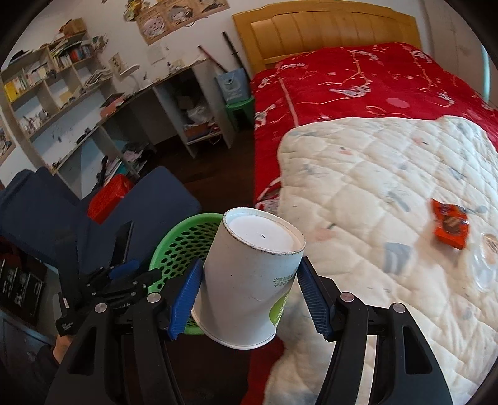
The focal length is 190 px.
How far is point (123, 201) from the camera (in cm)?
67.1
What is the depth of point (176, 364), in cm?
61.3
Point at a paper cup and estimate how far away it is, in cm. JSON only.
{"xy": [255, 255], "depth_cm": 9.2}
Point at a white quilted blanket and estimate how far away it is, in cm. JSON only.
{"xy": [360, 182], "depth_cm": 25.9}
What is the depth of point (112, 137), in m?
1.60
